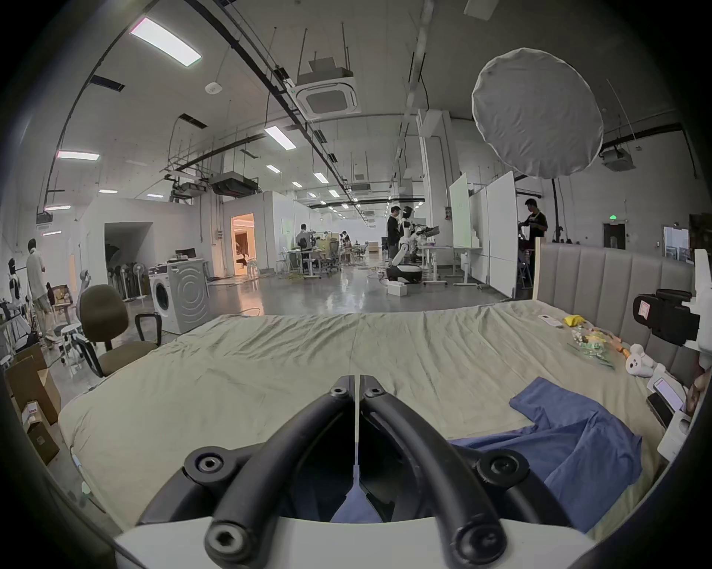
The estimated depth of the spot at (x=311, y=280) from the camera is 5336 mm.
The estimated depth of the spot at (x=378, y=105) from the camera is 4477 mm.
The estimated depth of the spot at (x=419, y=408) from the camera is 401 mm.
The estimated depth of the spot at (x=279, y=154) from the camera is 6131 mm.
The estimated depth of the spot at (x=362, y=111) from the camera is 4803 mm.
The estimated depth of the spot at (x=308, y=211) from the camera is 7636 mm.
